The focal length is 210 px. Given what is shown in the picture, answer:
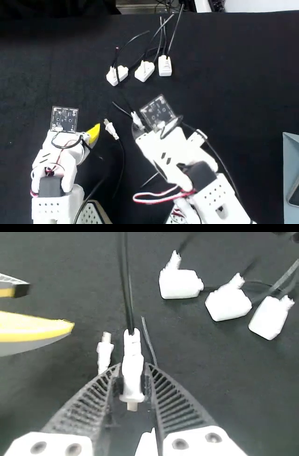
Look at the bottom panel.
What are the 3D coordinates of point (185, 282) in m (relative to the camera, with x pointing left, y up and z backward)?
(-0.050, 0.076, -0.275)

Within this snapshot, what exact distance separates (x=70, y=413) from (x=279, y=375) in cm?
23.7

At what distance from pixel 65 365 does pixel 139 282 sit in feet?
0.484

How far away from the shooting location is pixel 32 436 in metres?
0.075

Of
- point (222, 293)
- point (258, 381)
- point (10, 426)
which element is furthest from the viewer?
point (222, 293)

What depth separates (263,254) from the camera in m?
0.335

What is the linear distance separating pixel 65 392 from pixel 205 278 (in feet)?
0.777

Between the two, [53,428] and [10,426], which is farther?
[10,426]

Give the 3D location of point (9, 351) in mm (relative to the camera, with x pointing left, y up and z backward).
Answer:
(91, -7, -141)

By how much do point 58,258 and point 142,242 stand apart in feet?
0.423

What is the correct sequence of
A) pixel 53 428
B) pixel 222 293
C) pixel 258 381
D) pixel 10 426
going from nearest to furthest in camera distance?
pixel 53 428
pixel 10 426
pixel 258 381
pixel 222 293

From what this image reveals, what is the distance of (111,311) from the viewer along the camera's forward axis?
27.3 centimetres

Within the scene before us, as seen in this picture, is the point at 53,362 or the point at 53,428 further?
the point at 53,362

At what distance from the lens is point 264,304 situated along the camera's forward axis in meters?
0.271

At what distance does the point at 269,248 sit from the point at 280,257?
2.4cm

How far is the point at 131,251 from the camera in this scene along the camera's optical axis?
327 millimetres

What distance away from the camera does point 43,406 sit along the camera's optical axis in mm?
215

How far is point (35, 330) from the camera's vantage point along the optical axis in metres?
0.150

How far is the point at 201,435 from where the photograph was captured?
7.7cm

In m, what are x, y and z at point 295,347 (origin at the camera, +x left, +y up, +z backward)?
(-0.180, -0.009, -0.259)

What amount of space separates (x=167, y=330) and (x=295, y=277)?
219 mm

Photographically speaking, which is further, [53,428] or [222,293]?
[222,293]

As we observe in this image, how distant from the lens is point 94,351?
245 millimetres
